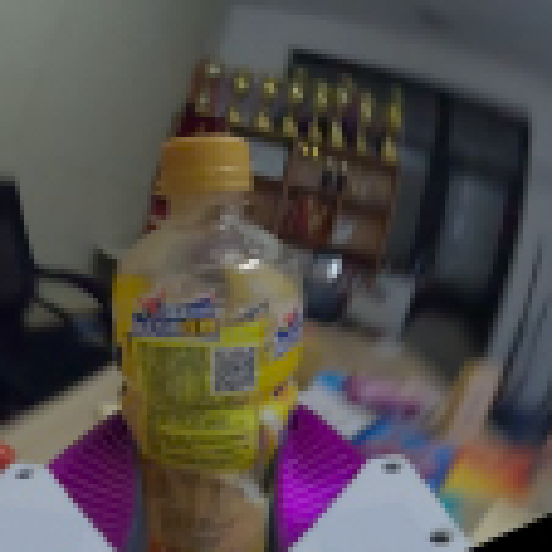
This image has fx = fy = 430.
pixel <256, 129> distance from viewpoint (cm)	322
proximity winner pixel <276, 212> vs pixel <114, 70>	pixel <114, 70>
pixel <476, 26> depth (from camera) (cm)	272
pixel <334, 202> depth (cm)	318
